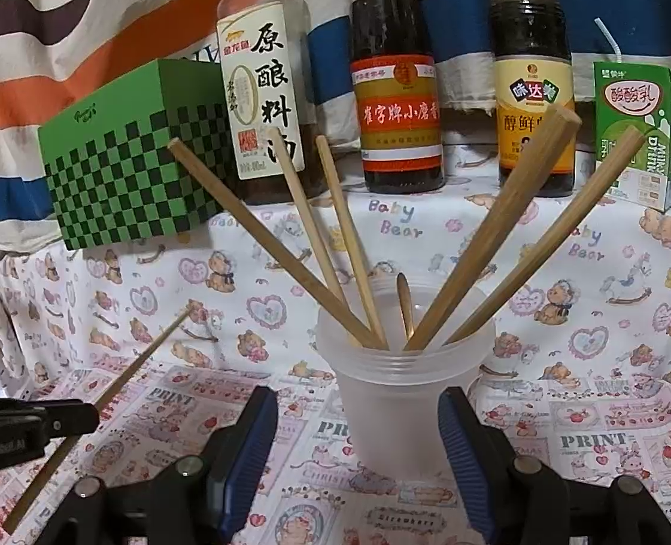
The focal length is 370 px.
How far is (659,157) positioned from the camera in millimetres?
171

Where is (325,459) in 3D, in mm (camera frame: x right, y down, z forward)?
(-8, 124, 221)

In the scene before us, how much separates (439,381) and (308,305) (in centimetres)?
14.7

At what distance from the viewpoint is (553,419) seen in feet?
0.708

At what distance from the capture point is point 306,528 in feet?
0.560

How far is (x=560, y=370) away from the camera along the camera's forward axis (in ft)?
0.825

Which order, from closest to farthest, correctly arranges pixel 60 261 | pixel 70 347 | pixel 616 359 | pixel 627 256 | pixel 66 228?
pixel 627 256, pixel 616 359, pixel 66 228, pixel 60 261, pixel 70 347

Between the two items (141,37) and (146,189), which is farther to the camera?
(141,37)

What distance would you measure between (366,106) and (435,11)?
0.369 ft

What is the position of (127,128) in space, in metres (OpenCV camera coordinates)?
(-0.157, -0.110, 0.229)

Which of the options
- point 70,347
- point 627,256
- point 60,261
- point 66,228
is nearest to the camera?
point 627,256

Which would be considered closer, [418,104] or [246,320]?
[418,104]

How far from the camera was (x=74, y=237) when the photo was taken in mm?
289

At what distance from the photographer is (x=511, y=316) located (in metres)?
0.246

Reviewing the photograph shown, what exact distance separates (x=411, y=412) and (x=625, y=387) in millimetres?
211

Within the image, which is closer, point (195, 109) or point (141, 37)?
point (195, 109)

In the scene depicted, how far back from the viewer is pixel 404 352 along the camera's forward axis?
0.158m

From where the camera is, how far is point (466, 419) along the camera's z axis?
92 mm

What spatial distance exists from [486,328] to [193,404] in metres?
0.248

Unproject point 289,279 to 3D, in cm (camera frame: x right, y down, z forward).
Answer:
(-3.5, 0.5, 27.9)

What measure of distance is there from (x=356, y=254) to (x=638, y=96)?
238 millimetres

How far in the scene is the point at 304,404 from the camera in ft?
0.909

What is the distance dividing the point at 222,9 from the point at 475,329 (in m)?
0.295
